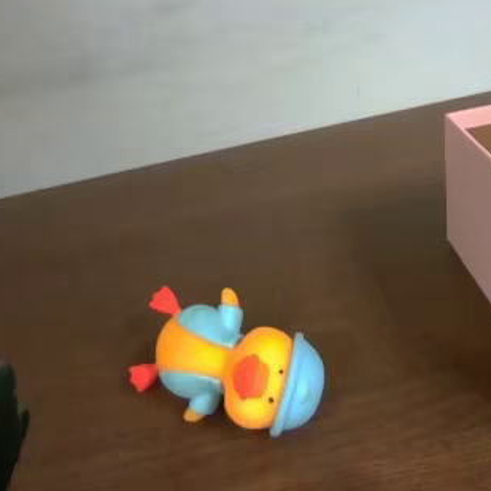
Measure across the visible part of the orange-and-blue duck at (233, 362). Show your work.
True size ≈ 9.8 cm
Opposite edges: (157, 339), (323, 389)
Apparent size = √((323 - 157)² + (389 - 339)²) = 173 px
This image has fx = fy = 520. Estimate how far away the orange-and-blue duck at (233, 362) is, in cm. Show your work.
Distance = focal length · true size / apparent size = 520 · 9.8 / 173 = 29.5 cm
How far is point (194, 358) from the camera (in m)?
0.28
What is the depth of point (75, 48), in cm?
55.5
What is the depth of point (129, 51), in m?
0.56
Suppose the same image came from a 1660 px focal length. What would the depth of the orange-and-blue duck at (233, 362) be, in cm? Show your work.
Distance = focal length · true size / apparent size = 1660 · 9.8 / 173 = 94.0 cm
